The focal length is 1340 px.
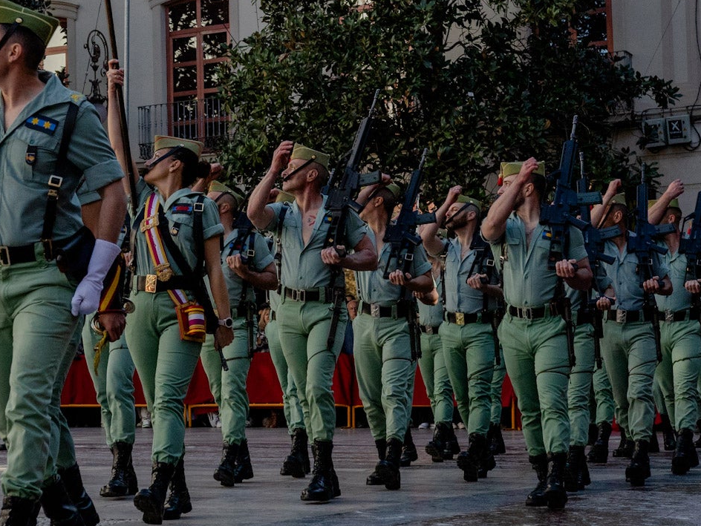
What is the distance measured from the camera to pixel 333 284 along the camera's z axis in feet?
28.0

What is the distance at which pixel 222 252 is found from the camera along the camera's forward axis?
9.62m

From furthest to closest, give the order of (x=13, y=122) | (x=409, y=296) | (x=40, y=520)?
(x=409, y=296) → (x=40, y=520) → (x=13, y=122)

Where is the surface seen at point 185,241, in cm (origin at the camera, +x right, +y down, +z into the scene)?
(-88, -11, 712)

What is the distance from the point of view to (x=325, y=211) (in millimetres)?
8516

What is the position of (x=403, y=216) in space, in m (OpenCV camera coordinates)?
(0.41, -0.36, 10.24)

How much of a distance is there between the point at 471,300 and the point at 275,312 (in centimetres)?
218

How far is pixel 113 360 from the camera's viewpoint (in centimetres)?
793

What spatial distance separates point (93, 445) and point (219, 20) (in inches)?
542

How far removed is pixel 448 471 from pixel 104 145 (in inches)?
227

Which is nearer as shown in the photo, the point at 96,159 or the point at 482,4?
the point at 96,159

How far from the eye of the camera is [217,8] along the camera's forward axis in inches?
1034

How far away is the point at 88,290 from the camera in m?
5.22

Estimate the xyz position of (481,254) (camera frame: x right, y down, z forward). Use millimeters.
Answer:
(1070, -73, 10904)

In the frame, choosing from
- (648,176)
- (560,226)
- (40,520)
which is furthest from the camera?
(648,176)

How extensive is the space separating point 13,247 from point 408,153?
46.6ft

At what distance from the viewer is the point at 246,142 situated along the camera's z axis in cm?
1924

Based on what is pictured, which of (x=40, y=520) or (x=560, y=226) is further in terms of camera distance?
(x=560, y=226)

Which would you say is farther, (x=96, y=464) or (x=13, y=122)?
(x=96, y=464)

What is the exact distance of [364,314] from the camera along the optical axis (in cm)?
964

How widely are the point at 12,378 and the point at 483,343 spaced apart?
565 centimetres

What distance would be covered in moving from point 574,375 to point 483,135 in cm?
1011

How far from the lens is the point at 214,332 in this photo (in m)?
7.15
